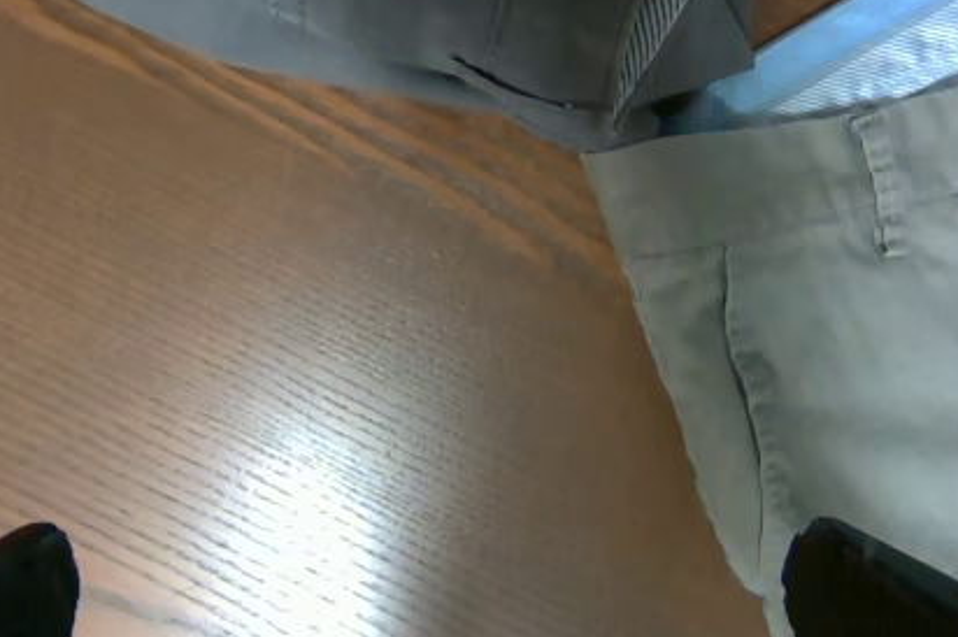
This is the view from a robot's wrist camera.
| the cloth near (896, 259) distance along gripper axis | 18.2 cm |
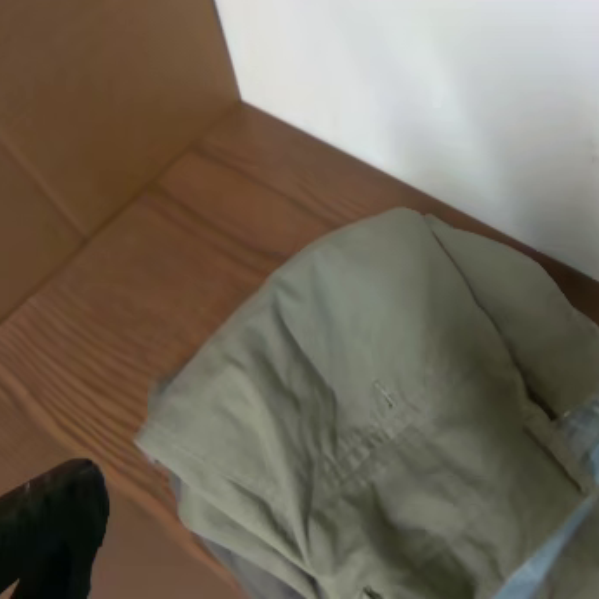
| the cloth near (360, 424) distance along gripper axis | 22.1 cm |
